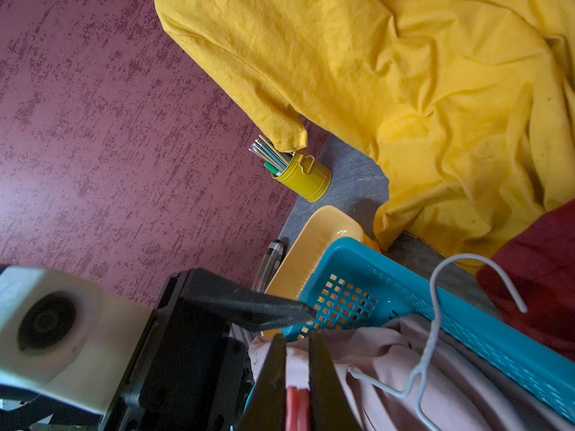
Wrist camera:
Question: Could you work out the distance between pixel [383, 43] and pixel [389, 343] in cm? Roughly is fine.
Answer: 33

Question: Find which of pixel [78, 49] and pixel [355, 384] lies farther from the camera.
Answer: pixel [78, 49]

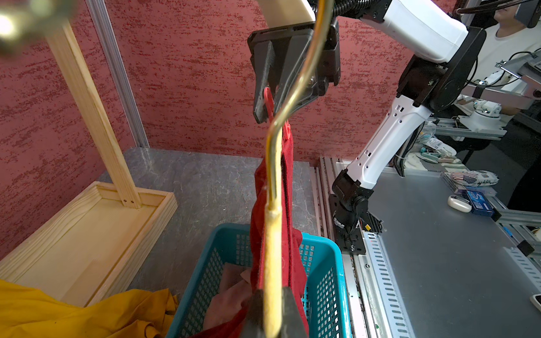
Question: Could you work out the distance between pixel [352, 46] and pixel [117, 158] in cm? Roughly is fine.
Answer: 70

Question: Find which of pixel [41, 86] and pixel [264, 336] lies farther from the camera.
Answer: pixel [41, 86]

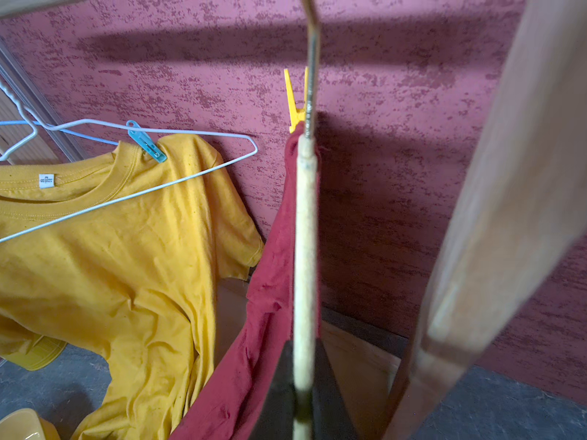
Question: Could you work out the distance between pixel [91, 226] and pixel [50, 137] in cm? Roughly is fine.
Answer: 48

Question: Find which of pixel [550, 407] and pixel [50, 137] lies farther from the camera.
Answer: pixel [50, 137]

